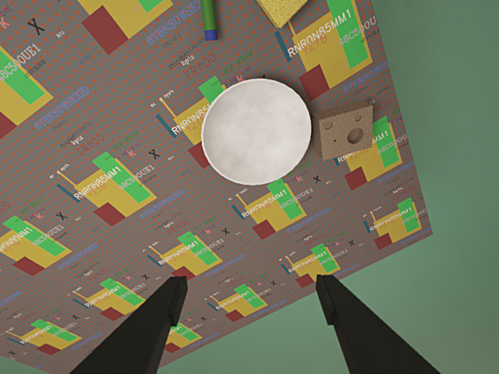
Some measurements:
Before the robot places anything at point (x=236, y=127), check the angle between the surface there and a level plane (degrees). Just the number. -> 0
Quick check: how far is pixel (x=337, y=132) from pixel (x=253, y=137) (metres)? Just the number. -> 0.15
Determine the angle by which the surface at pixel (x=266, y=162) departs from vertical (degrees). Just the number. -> 57
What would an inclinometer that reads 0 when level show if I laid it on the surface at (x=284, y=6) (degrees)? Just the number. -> 0
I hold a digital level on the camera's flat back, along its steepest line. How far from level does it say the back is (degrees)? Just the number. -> 33
